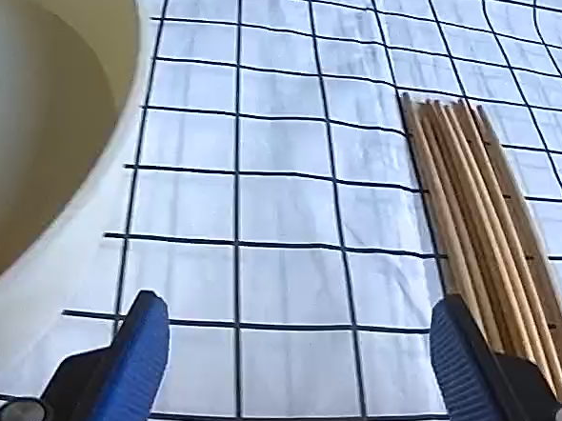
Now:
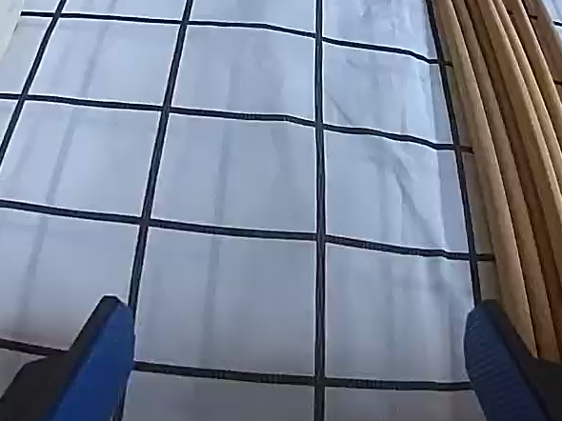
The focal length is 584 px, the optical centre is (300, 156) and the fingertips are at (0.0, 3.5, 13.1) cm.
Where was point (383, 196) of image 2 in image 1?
[390, 296]
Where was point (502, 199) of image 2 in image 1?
[469, 287]
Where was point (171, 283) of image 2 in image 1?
[261, 365]
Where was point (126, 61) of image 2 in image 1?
[199, 205]
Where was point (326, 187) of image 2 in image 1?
[353, 293]
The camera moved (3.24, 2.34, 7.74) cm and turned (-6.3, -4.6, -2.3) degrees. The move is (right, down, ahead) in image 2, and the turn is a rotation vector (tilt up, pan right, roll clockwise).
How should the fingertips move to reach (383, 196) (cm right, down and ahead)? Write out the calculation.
Same point in image 1: (390, 296)
Lens distortion: small
Corrected for the turn = (390, 296) rotated by (6.3, 4.6, 2.3) degrees = (432, 236)
Disparity in x = 432 − 383 = 49 px
Pixels from centre = 432 − 300 = 132 px
Depth = (focal length × move right − pixels from centre × move ahead) ÷ disparity = (584 × 3.24 − 132 × 7.74) ÷ 49 = (1892.16 − 1021.68) ÷ 49 = 870.48 ÷ 49 = 17.8 cm
Right of the camera = (x − centre x) × depth ÷ focal length = (383 − 300) × 17.8 ÷ 584 = 2.5 cm
Down from the camera = (y − centre y) × depth ÷ focal length = (196 − 156) × 17.8 ÷ 584 = 1.2 cm
From the fingertips = (right, down, depth) − fingertips = (2.5, 1.2, 17.8) − (0.0, 3.5, 13.1) = (2.5, -2.3, 4.7) cm
Between the fingers? no
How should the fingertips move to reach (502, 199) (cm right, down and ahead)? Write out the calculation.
Same point in image 1: (469, 287)
Lens distortion: too large to triangulate
Depth ≈ 17.1 cm
Right of the camera ≈ 6.2 cm
Down from the camera ≈ 1.3 cm
From the fingertips = (right, down, depth) − fingertips = (6.2, 1.3, 17.1) − (0.0, 3.5, 13.1) = (6.2, -2.2, 4.0) cm
Between the fingers? no
